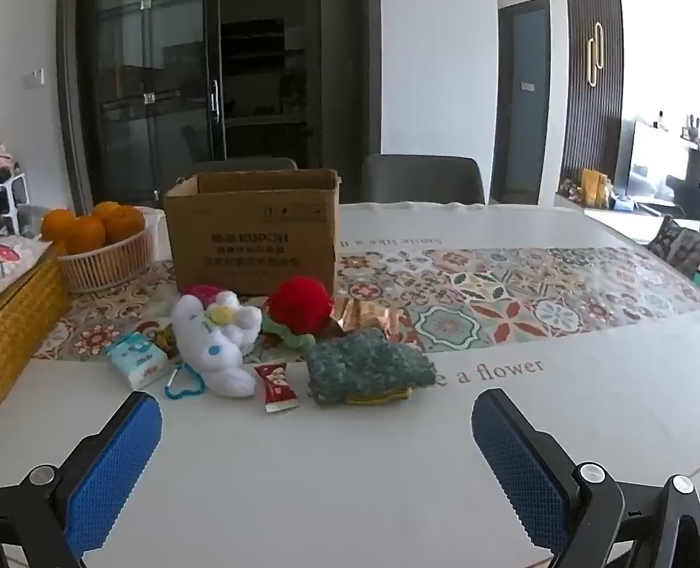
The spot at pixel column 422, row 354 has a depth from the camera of 427mm.
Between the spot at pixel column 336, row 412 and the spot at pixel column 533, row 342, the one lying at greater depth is the spot at pixel column 533, row 342.
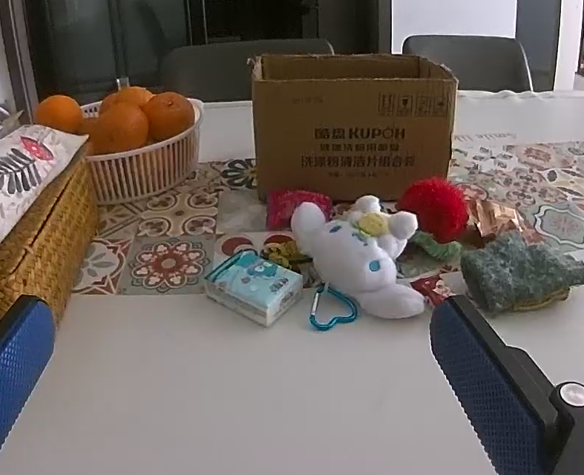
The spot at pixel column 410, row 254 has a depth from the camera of 463mm.
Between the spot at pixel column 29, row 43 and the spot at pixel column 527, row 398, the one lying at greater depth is the spot at pixel column 29, row 43.
